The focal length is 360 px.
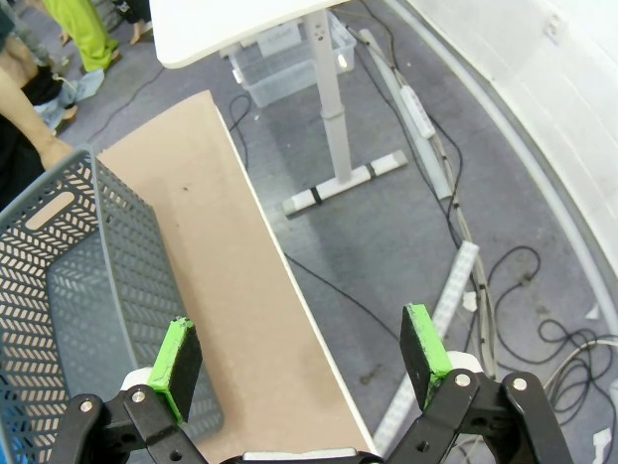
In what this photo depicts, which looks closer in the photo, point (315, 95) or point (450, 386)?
point (450, 386)

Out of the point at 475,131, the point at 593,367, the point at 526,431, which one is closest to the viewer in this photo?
the point at 526,431

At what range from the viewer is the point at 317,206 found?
4.496 ft

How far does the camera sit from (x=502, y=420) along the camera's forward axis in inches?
3.11

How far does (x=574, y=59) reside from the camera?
2.637ft

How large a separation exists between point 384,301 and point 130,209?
1.02 m

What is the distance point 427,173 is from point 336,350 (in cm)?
74.9

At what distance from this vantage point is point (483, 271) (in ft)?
3.87

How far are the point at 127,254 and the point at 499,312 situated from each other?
3.957 ft

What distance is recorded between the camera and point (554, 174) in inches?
46.74

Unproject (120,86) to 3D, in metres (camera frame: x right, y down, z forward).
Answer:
(-1.113, -0.867, 1.815)

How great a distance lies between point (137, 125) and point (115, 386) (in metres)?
1.65

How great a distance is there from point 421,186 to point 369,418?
0.87 m

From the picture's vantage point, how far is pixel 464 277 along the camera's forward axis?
116.0 cm

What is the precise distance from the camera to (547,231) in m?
1.18

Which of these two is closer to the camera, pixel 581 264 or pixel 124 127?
pixel 581 264

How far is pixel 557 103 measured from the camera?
39.19 inches

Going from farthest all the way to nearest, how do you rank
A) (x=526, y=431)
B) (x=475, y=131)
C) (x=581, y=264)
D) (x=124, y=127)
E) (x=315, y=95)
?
(x=124, y=127) → (x=315, y=95) → (x=475, y=131) → (x=581, y=264) → (x=526, y=431)

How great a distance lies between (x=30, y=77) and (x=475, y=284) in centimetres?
237.0

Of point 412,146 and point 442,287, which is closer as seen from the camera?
point 442,287

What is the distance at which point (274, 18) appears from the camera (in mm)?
504

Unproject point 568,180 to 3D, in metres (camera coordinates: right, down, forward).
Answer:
(0.992, -0.204, 1.113)

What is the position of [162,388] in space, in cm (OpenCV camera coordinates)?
(-4.2, 4.5, 9.1)
